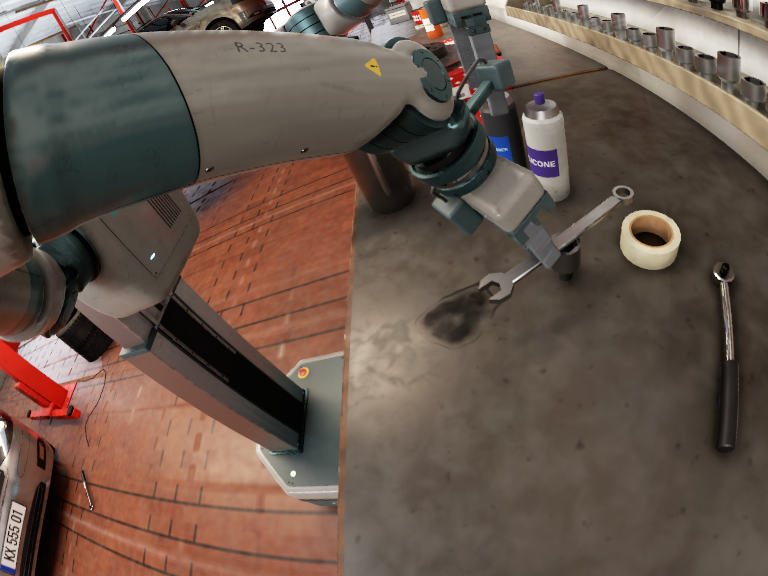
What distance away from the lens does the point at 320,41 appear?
0.150 meters

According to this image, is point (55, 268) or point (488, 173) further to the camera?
point (55, 268)

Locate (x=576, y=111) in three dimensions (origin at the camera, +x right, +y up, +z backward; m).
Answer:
(0.456, 0.419, -0.710)

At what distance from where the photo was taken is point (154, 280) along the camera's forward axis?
0.553 metres

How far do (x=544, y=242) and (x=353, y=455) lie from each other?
0.324m

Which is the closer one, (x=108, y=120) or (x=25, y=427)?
(x=108, y=120)

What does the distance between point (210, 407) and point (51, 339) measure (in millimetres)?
5449

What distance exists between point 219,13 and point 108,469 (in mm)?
7596

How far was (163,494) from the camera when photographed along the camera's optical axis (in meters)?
1.489

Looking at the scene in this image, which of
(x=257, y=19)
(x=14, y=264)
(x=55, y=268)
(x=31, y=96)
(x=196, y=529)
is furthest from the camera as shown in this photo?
(x=257, y=19)

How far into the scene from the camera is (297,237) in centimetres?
254.6

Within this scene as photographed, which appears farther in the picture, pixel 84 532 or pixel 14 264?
pixel 84 532

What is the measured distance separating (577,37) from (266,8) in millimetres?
7840

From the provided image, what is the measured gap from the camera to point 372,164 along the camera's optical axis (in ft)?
1.849

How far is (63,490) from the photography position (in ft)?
5.761

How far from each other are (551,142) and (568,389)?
0.349 metres

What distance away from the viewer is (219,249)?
2.961 metres

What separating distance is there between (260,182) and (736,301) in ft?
12.860

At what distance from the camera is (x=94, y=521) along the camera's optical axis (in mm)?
1484

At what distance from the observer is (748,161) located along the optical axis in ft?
1.362

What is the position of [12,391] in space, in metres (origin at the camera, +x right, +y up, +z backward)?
(-6.139, -1.710, -3.575)

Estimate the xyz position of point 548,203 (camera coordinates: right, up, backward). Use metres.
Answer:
(0.131, 0.067, -0.264)

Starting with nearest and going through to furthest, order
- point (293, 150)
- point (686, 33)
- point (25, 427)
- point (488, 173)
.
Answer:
1. point (293, 150)
2. point (488, 173)
3. point (686, 33)
4. point (25, 427)
